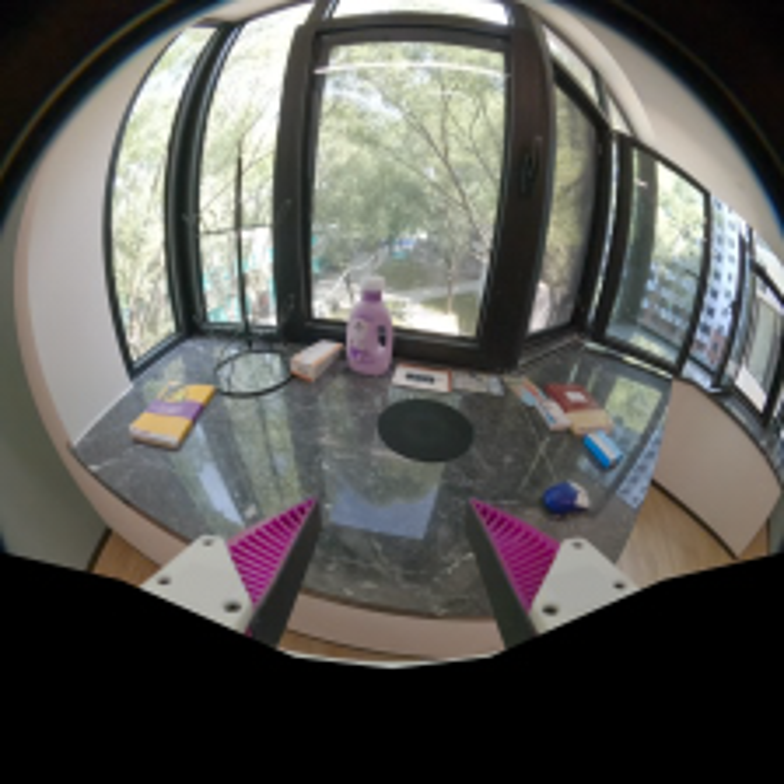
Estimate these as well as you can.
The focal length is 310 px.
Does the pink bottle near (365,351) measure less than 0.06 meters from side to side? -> no
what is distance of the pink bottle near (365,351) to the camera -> 32.7 inches
